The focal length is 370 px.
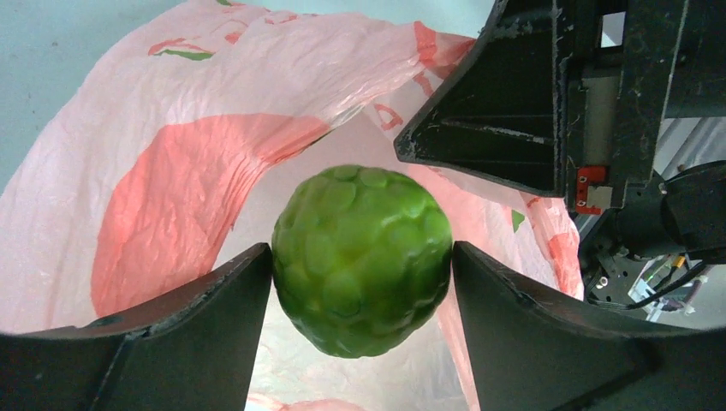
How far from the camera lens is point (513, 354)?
0.296 feet

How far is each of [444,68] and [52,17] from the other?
1.349 feet

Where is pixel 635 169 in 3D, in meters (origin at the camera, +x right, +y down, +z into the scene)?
(0.079, -0.011, 0.107)

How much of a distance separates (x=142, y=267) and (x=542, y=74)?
0.143 m

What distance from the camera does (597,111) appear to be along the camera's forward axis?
0.106 m

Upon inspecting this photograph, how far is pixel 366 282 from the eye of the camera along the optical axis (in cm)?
11.4

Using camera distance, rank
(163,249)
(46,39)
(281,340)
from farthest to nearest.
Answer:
(46,39) → (281,340) → (163,249)

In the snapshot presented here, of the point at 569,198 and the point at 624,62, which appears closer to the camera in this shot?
the point at 624,62

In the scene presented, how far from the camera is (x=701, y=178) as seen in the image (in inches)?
12.89

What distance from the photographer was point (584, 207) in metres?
0.124

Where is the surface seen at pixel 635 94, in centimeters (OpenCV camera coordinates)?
(7.1, -2.9, 9.5)

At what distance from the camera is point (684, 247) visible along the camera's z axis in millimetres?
361

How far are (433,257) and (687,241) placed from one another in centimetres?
35.2

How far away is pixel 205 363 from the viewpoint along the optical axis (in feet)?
0.287

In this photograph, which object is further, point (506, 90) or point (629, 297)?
point (629, 297)

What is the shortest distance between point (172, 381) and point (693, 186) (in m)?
0.428

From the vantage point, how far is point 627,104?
0.097 meters

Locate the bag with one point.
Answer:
(154,189)
